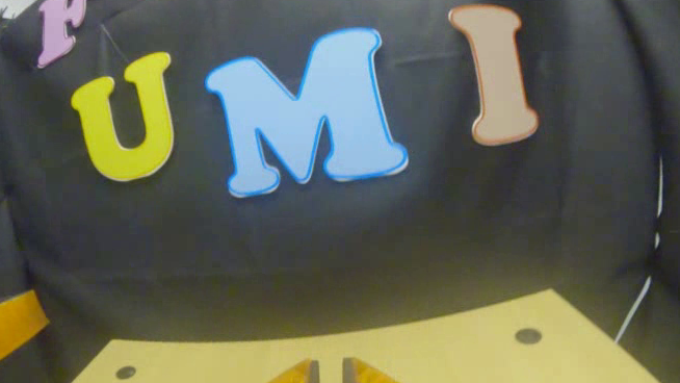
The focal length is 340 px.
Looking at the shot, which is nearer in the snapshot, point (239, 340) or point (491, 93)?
point (491, 93)

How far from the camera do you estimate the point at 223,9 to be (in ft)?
2.045

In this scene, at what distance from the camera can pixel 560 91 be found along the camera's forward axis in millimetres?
581

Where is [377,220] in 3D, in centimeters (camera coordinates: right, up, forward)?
(7.7, -6.3, 68.5)

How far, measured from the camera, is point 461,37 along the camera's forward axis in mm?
592

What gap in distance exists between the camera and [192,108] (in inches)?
26.42

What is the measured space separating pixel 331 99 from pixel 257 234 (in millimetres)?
354

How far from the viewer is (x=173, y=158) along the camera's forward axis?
2.289 feet

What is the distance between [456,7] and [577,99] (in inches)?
12.66

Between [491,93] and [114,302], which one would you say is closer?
[491,93]

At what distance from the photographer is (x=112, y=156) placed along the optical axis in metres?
0.705

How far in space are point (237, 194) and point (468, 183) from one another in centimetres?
47.2

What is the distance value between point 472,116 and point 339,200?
1.071ft

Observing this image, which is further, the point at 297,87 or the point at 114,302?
the point at 114,302

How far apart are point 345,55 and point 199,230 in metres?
0.528

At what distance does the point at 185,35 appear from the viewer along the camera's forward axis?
63.8 cm

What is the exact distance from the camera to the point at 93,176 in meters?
0.725

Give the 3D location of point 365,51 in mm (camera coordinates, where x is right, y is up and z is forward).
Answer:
(52, 309, 614)

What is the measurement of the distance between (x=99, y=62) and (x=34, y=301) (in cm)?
90.6

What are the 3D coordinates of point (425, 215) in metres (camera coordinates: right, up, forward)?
(0.174, -0.051, 0.676)

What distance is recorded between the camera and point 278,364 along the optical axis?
0.636m
